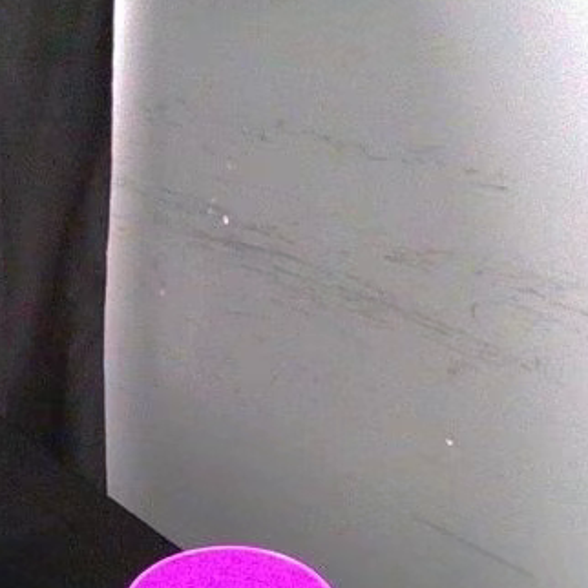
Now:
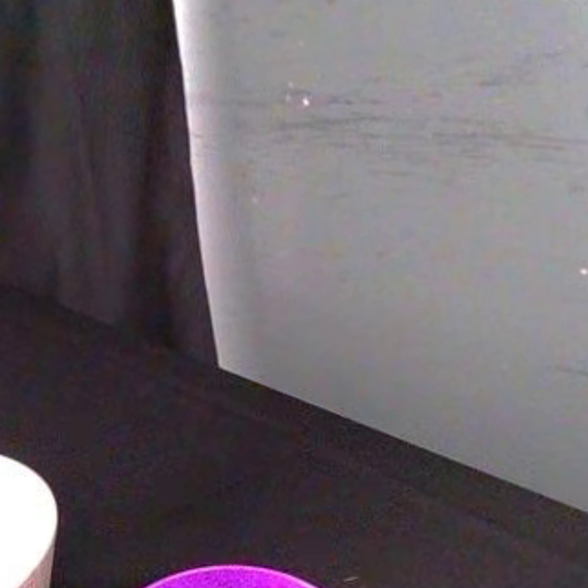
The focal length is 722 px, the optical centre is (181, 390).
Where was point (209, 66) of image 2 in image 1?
[136, 156]
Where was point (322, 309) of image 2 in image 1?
[212, 411]
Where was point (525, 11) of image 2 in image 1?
[432, 208]
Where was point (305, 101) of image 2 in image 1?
[225, 219]
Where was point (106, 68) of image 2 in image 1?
[35, 141]
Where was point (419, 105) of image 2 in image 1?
[329, 256]
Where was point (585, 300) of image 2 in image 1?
[446, 466]
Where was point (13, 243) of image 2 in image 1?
out of view
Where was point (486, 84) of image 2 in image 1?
[391, 259]
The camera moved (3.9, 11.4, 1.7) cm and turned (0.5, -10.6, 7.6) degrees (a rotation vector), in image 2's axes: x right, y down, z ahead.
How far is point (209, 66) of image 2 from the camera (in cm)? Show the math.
Match in image 1: (136, 156)
Lens distortion: small
Without the rotation = (136, 156) rotated by (-0.5, 10.6, -7.6) degrees = (239, 162)
Parallax in y = 162 - 66 = 96 px
Pixels from centre = 162 - 390 = -228 px
Depth = (focal length · move down - pixels from centre · move ahead) / parallax = (722 · 11.4 - (-228) · 1.7) / 96 = (8230.8 - (-387.6)) / 96 = 8618.4 / 96 = 89.8 cm
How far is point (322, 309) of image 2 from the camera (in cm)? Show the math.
Match in image 1: (212, 411)
Lens distortion: small
Without the rotation = (212, 411) rotated by (-0.5, 10.6, -7.6) degrees = (351, 405)
Parallax in y = 405 - 309 = 96 px
Pixels from centre = 405 - 390 = 15 px
Depth = (focal length · move down - pixels from centre · move ahead) / parallax = (722 · 11.4 - 15 · 1.7) / 96 = (8230.8 - 25.5) / 96 = 8205.3 / 96 = 85.5 cm
